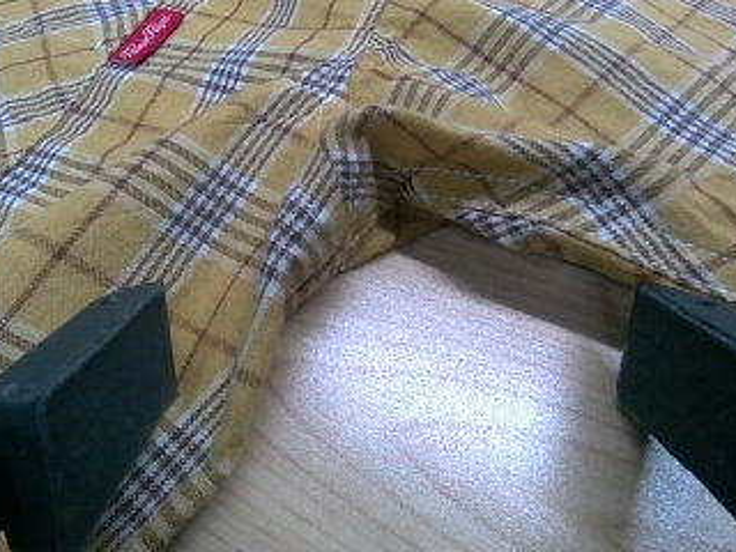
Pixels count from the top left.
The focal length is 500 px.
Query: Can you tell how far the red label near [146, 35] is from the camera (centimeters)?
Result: approx. 13.8 cm
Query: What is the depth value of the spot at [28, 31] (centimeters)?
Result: approx. 14.0 cm
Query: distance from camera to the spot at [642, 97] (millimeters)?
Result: approx. 122 mm
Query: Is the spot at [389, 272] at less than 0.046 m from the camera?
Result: no
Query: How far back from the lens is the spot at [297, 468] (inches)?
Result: approx. 3.5 in
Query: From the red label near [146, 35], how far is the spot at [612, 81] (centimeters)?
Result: approx. 12.5 cm
